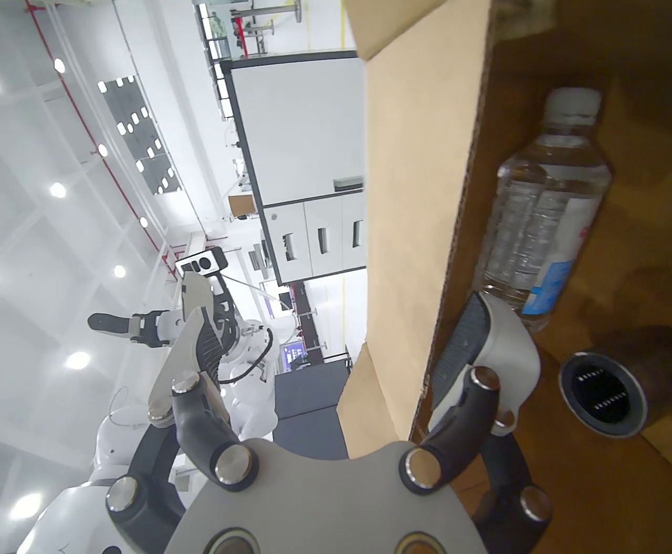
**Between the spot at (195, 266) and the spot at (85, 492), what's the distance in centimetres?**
About 38.3 cm apart.

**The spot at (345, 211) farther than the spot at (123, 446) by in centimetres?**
by 44.6 cm

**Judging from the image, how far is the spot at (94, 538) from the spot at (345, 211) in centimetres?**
I get 92.0 cm.

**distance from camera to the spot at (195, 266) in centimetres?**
Somewhere near 38.5 cm.

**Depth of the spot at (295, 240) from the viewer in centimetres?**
The spot at (295, 240) sits about 93.8 cm away.

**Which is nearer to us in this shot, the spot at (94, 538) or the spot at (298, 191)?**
I'd say the spot at (94, 538).

